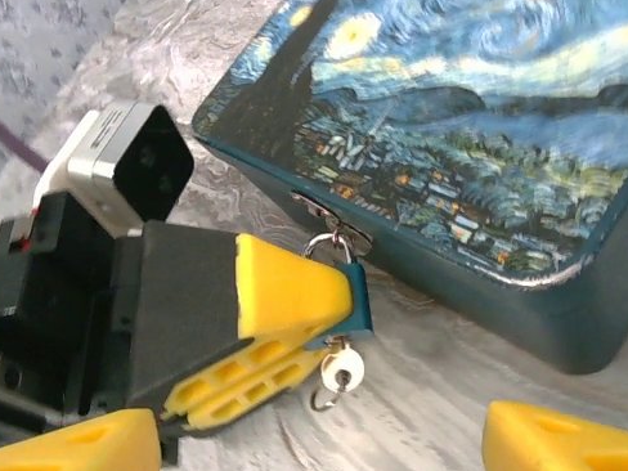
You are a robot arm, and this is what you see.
**Question:** Can the camera see the starry-print box right now?
**Answer:** yep

**Question:** Point [384, 460] closer than 0.1m to the lens?
**Answer:** nope

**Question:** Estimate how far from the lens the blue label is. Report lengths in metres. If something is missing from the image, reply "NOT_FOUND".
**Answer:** NOT_FOUND

**Question:** Compute the depth of point [391, 377] in camera coordinates. Report lengths in metres.
**Answer:** I'd estimate 0.192m.

**Question:** What's the camera's distance to the padlock, in metres? If something is missing from the image, reply "NOT_FOUND".
**Answer:** The padlock sits about 0.159m away.

